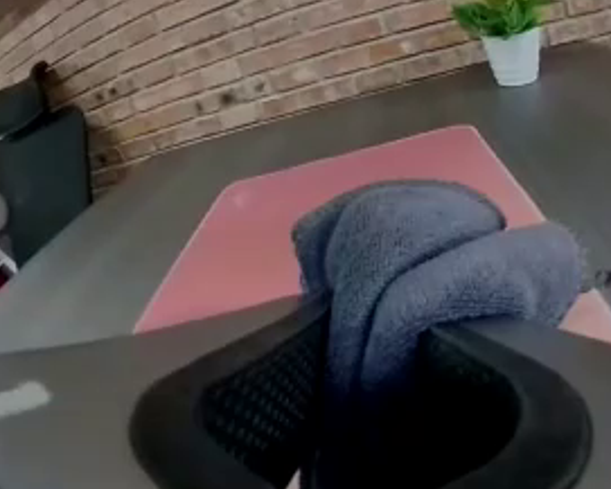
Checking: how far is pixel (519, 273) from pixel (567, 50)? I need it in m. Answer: 0.752 metres
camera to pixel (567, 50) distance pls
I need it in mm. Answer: 502 millimetres
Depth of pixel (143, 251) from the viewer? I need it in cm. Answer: 49.1 centimetres
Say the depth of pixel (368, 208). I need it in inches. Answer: 4.2 inches
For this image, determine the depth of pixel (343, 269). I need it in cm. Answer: 10.6 centimetres
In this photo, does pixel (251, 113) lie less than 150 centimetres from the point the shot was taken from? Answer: yes
